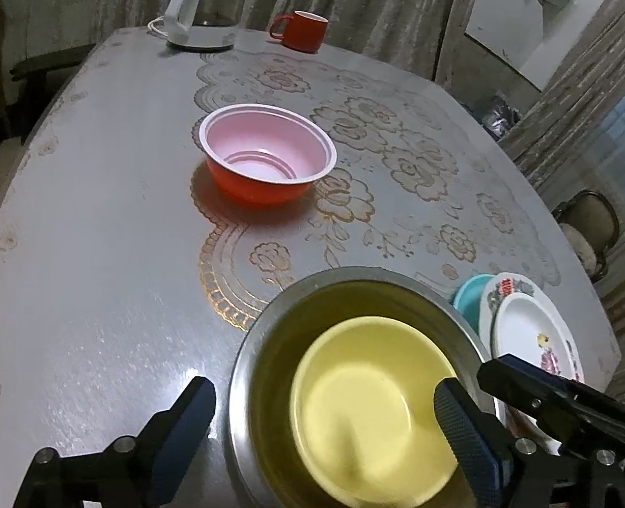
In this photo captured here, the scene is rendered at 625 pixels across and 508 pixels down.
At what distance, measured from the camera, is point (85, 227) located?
0.647 feet

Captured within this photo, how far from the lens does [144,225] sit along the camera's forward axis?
216mm

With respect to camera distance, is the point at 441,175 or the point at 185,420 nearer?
the point at 185,420

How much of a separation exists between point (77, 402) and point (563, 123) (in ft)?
9.17

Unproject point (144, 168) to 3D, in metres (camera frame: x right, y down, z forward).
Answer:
(-0.154, -0.083, 0.251)

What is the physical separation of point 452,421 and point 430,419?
111 millimetres

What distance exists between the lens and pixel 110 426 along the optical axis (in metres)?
0.13

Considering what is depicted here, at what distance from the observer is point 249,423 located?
11.7 centimetres

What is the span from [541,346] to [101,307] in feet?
1.34

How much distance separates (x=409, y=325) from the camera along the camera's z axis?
0.20m

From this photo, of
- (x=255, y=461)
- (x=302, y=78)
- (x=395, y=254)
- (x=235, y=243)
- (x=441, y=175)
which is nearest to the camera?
(x=255, y=461)

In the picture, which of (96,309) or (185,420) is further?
(96,309)

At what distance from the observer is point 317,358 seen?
0.16 metres

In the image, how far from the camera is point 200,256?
218 millimetres

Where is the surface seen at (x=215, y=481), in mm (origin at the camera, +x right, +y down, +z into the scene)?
(-56, 124, 134)

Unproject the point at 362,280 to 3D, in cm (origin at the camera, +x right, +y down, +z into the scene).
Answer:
(3.0, 1.6, 18.7)

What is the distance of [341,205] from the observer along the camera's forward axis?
30.3 centimetres

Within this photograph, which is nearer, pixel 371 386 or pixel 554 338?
pixel 371 386

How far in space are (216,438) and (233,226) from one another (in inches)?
6.21

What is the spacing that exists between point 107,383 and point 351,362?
0.516 feet

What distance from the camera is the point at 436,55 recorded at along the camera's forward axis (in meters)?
1.50

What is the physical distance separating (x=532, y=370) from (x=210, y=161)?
26.2 cm

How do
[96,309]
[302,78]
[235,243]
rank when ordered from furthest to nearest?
1. [302,78]
2. [235,243]
3. [96,309]
